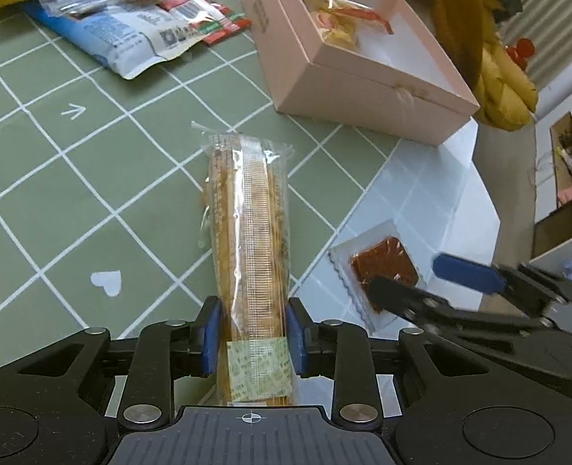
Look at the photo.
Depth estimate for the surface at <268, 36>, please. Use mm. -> 268
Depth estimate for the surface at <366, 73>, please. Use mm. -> 242
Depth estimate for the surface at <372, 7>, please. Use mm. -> 386
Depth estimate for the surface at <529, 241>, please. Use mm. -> 2127
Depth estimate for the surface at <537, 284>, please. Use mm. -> 194
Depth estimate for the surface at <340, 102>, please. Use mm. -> 266
